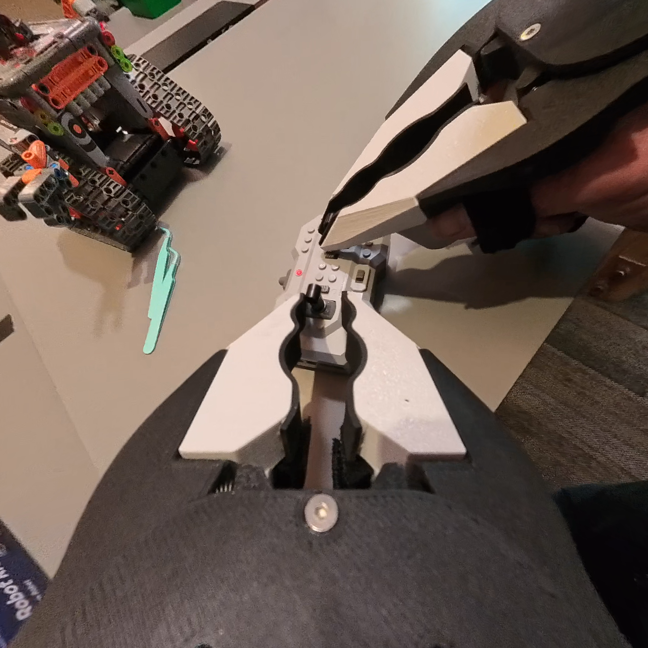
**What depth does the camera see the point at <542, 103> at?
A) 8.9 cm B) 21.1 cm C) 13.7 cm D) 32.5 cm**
A)

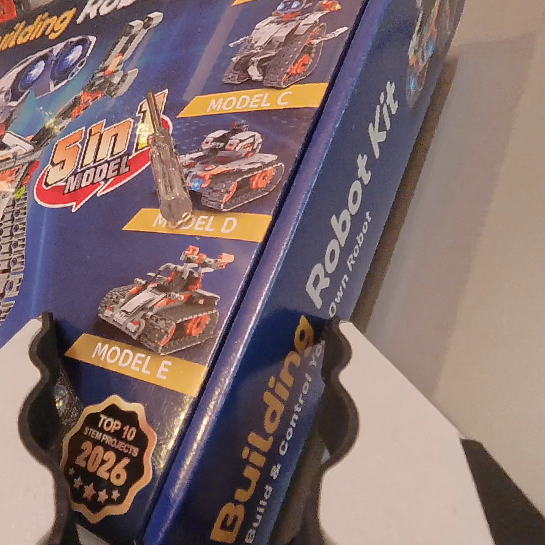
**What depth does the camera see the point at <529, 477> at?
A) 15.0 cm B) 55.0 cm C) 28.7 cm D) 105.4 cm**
A)

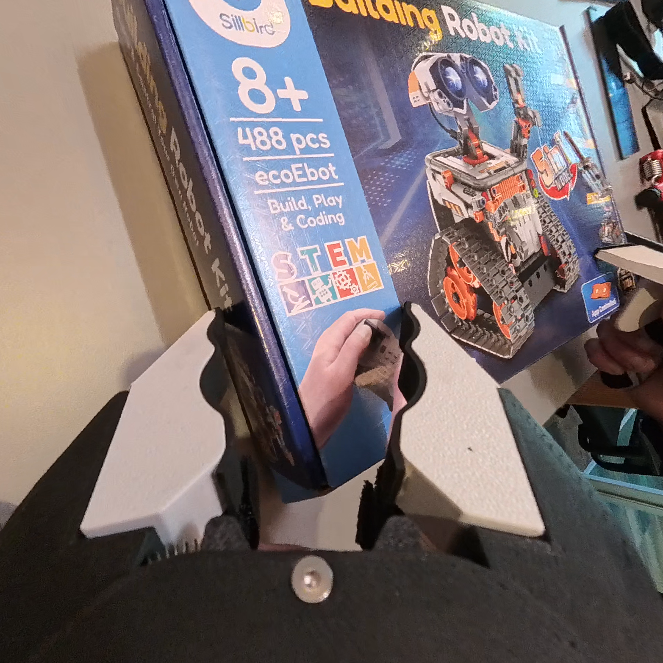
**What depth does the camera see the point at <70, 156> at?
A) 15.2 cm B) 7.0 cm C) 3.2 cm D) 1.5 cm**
A)

